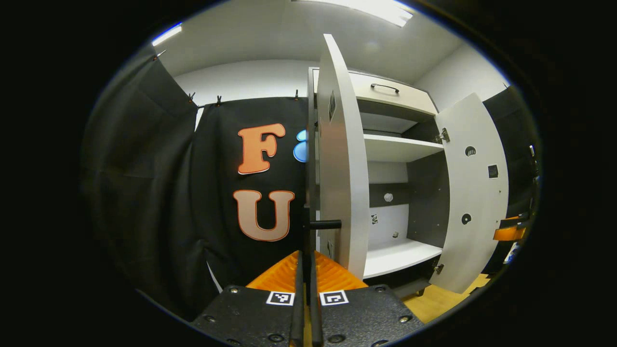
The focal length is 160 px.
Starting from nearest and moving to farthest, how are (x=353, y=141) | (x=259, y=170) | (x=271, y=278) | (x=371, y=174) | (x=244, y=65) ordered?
1. (x=271, y=278)
2. (x=353, y=141)
3. (x=371, y=174)
4. (x=259, y=170)
5. (x=244, y=65)

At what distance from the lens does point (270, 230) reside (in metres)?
0.671

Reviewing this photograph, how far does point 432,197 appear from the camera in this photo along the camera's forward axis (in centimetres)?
40.6

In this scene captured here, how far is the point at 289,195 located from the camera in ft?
2.283

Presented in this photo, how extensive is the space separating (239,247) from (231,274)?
23.2 centimetres

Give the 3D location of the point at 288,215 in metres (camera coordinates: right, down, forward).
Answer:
(-0.089, 0.212, 0.689)

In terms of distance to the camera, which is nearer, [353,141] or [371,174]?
[353,141]

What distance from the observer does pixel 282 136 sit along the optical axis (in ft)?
2.409

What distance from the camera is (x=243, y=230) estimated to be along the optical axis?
649mm

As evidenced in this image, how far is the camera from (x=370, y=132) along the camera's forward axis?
21.60 inches

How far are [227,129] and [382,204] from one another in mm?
824

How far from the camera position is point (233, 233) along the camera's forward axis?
2.109ft

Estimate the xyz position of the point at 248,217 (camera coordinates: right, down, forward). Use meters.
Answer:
(-0.274, 0.223, 0.657)

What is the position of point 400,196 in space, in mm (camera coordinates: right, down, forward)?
(379, 99, 538)

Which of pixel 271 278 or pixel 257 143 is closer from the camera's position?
pixel 271 278

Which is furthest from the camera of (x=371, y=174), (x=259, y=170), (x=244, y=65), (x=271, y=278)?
(x=244, y=65)

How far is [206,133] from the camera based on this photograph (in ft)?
2.225

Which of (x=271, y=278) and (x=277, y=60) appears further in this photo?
(x=277, y=60)

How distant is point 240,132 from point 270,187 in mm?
350

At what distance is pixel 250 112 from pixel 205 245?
0.839 metres

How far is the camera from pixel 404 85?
1.040 feet

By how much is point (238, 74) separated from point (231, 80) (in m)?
0.090

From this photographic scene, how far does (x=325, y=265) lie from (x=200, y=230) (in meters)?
0.795
